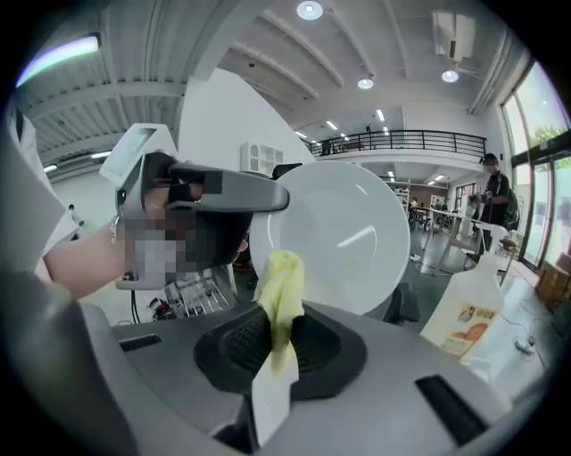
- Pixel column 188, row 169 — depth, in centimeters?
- 8.8 cm
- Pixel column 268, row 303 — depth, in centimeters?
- 8.9 cm
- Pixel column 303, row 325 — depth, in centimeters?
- 7.8 cm
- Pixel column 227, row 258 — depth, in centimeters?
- 13.9 cm
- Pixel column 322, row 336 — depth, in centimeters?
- 6.4 cm
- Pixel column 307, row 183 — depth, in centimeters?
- 13.3 cm
